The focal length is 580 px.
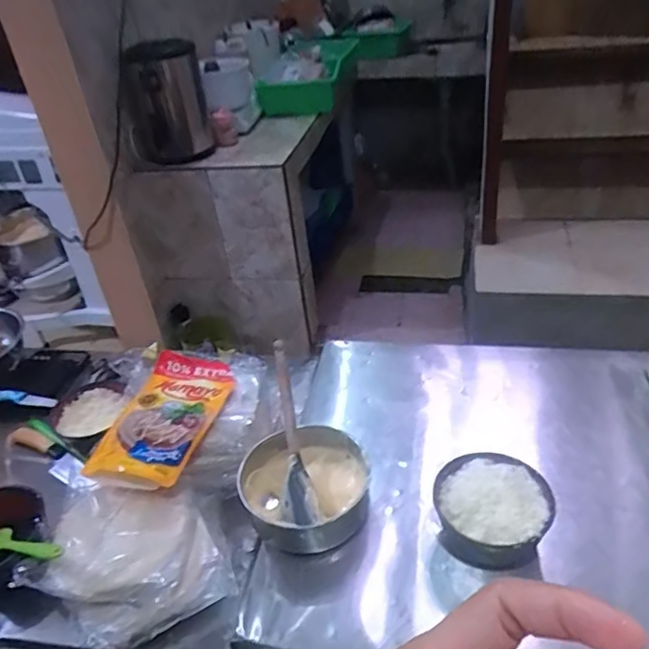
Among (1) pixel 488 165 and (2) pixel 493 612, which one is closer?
(2) pixel 493 612

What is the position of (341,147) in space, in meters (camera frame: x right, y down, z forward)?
(0.084, -0.850, 2.785)

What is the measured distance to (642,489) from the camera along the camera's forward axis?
790 millimetres

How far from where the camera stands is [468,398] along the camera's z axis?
0.936m

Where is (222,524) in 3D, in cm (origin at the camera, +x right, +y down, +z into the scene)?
(-14.7, 28.7, 83.0)

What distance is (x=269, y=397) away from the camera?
97.1 cm

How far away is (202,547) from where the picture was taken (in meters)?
0.747

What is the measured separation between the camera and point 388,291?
8.037 ft

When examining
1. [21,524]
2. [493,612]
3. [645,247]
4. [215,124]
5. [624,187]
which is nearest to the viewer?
[493,612]

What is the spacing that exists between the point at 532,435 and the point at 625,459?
129 millimetres

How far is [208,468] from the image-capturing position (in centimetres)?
85.0

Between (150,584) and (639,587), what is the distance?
1.885 ft

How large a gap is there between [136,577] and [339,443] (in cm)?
32.0

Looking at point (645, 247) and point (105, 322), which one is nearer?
point (645, 247)

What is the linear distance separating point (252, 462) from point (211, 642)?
0.226 m

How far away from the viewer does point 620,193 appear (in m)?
2.078

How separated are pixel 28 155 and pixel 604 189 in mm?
1938

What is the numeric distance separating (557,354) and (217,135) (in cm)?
132.7

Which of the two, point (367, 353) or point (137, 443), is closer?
point (137, 443)

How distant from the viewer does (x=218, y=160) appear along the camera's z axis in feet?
5.980

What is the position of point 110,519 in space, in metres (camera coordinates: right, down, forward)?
(-0.283, 0.258, 0.768)

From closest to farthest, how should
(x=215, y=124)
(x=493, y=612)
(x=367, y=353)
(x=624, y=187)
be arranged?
1. (x=493, y=612)
2. (x=367, y=353)
3. (x=215, y=124)
4. (x=624, y=187)

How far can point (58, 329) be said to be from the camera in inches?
84.15
